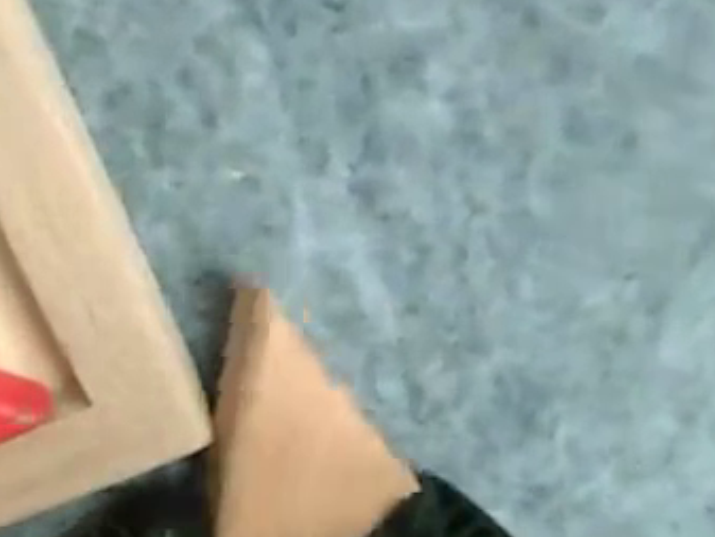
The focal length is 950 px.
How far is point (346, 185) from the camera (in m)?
0.104
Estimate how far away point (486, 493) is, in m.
0.119
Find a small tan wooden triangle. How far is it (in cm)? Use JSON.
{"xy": [308, 476], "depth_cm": 10.7}
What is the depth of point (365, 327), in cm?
11.0
